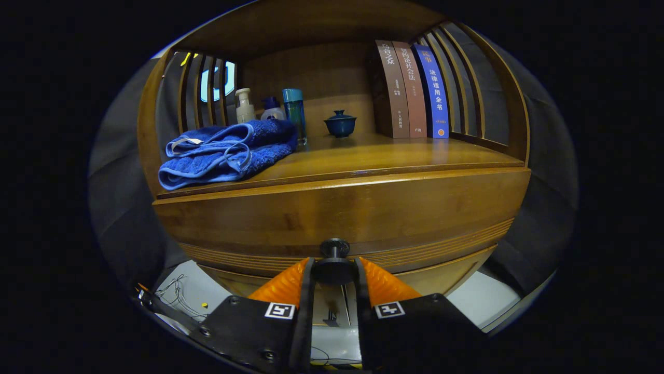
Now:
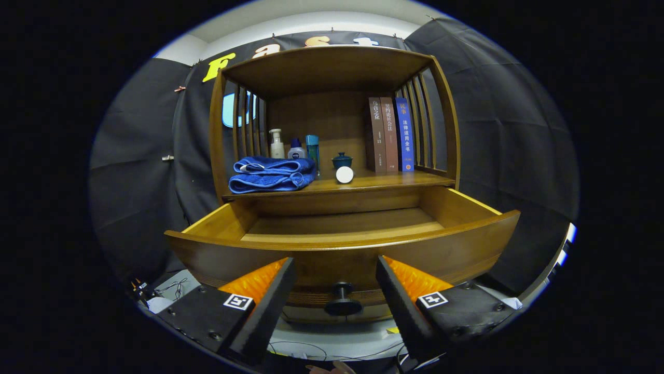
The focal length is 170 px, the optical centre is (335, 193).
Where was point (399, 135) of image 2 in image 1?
[425, 86]
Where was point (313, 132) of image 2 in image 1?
[296, 88]
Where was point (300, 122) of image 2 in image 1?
[282, 81]
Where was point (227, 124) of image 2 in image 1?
[204, 99]
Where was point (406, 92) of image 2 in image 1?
[425, 44]
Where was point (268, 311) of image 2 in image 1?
on the gripper
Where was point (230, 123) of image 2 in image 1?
[205, 98]
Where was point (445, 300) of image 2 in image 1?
on the gripper
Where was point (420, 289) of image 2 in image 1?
on the gripper
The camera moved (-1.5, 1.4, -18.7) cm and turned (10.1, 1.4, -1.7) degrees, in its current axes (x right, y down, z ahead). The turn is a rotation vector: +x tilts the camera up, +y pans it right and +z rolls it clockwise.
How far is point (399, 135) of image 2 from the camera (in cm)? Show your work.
In image 1: (425, 86)
Lens distortion: too large to triangulate
Depth by eye ~ 46.2 cm
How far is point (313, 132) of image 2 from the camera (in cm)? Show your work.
In image 1: (296, 88)
Lens distortion: too large to triangulate
Depth by eye ~ 61.9 cm
